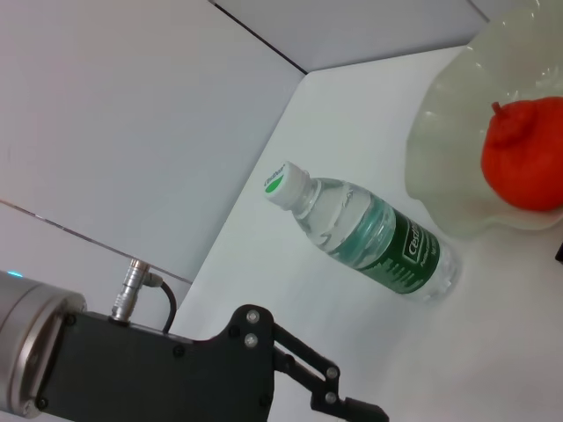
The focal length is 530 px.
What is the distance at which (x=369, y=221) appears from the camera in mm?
393

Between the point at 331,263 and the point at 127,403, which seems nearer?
the point at 127,403

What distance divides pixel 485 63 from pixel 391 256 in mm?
202

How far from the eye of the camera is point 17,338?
213 mm

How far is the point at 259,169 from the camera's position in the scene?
0.868 meters

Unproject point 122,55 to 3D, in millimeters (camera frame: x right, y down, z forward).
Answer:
(-234, -223, 764)

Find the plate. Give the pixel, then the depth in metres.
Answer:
(449, 149), 0.472 metres

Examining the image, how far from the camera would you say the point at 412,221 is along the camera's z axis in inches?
16.87

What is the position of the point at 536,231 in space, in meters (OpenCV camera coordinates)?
(0.187, 0.015, 0.404)

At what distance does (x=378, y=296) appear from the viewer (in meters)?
0.506

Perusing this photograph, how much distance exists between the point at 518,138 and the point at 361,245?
13.3 centimetres

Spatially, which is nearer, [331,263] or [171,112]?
[331,263]

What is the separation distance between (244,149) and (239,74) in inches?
4.68

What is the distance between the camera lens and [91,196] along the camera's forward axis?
786mm

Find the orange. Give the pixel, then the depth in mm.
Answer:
(527, 154), 375 mm

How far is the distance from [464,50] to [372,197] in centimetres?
18.1

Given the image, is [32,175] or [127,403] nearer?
[127,403]

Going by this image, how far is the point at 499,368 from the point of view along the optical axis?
376mm

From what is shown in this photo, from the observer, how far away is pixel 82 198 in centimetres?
78.1
